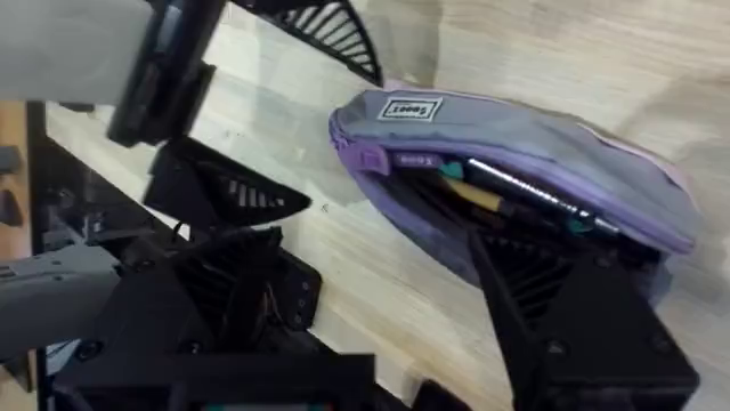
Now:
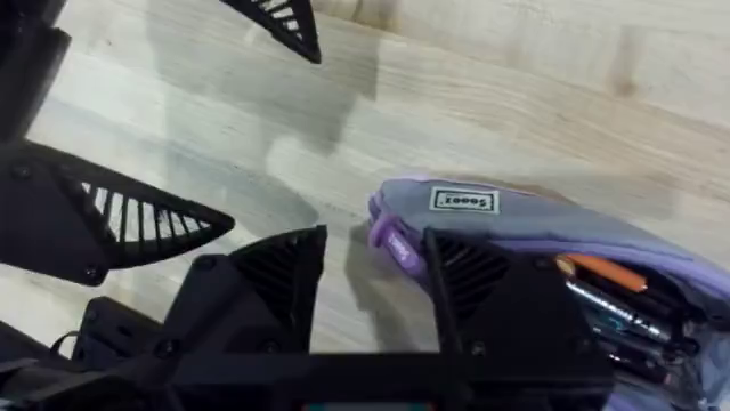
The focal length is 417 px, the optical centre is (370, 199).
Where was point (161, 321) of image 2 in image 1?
hidden
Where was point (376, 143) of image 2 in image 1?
hidden
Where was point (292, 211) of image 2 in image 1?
[311, 126]
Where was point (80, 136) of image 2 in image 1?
hidden
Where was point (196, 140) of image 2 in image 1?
[243, 71]
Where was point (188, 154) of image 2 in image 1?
[239, 83]
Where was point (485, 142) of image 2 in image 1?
[463, 43]
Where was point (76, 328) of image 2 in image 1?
hidden
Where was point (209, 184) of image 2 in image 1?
[254, 107]
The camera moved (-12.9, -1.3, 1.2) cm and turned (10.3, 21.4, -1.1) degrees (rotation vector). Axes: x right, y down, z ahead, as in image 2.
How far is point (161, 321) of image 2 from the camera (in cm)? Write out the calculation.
In image 1: hidden, so can't triangulate
Depth ≈ 36.3 cm
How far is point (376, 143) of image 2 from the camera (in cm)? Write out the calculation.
In image 1: hidden, so can't triangulate
Depth ≈ 31.6 cm
